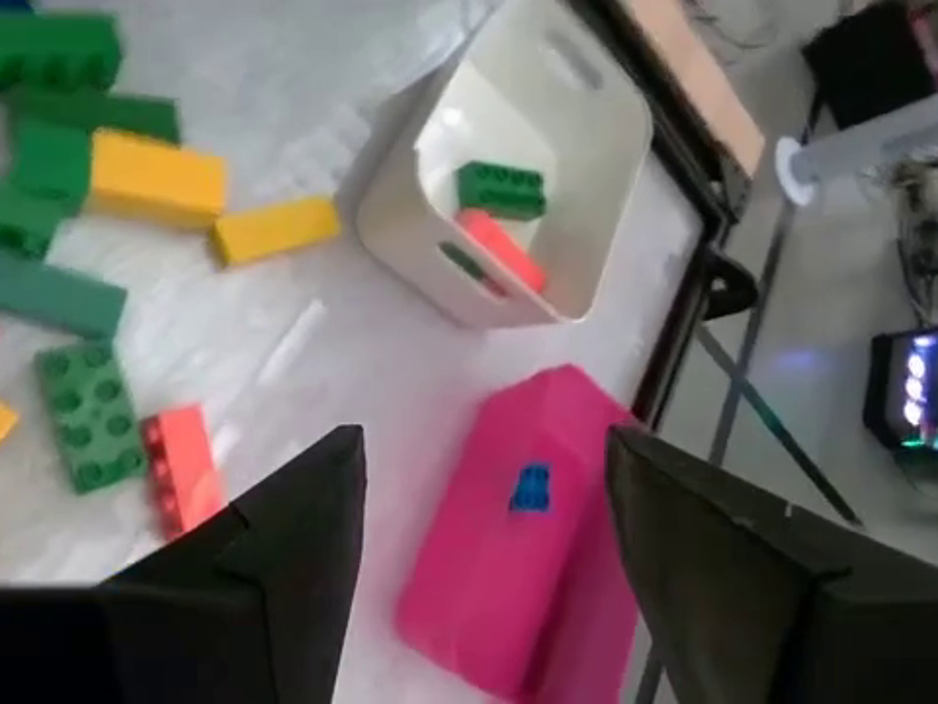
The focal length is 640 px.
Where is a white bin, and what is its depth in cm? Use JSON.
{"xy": [536, 106], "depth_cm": 47.6}
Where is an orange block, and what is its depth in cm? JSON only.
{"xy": [184, 470], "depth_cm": 28.5}
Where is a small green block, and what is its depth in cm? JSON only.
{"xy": [79, 370], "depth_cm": 27.6}
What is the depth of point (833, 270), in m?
2.71
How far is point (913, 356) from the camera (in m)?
2.72
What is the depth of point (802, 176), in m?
2.59
